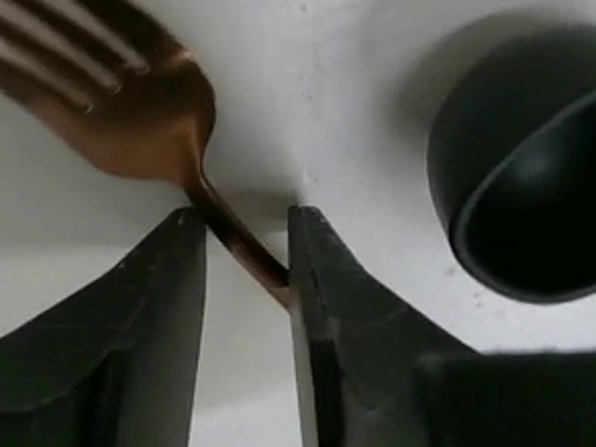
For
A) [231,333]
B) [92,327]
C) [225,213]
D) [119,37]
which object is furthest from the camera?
[231,333]

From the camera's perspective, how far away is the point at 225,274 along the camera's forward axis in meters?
0.161

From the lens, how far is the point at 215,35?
126 mm

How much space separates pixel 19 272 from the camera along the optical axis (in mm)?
152

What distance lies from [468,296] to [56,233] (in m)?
0.087

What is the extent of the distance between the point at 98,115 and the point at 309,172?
40 mm

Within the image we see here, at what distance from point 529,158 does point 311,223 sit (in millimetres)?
40

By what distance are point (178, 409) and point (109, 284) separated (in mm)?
38

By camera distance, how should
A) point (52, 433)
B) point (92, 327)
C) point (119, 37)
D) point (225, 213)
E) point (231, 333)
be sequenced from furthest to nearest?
point (231, 333) → point (225, 213) → point (119, 37) → point (92, 327) → point (52, 433)

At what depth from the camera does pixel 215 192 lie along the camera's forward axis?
0.475 ft

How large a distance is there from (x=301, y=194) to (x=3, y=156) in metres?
0.054

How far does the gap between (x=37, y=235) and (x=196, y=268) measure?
3.2 cm

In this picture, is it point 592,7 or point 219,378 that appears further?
point 219,378

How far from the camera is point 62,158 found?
0.137 m

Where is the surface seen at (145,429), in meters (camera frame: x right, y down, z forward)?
(-0.019, 0.026, 0.103)

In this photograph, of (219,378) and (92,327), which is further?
(219,378)

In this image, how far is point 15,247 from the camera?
0.148 metres

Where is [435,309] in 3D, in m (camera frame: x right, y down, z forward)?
(0.030, 0.018, 0.177)

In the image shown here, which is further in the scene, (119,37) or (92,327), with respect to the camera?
(119,37)

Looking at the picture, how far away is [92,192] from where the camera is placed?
143 mm

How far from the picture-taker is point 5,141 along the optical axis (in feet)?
0.436

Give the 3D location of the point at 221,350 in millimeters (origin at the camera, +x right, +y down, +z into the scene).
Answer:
(-17, 27, 176)

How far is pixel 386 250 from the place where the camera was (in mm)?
163
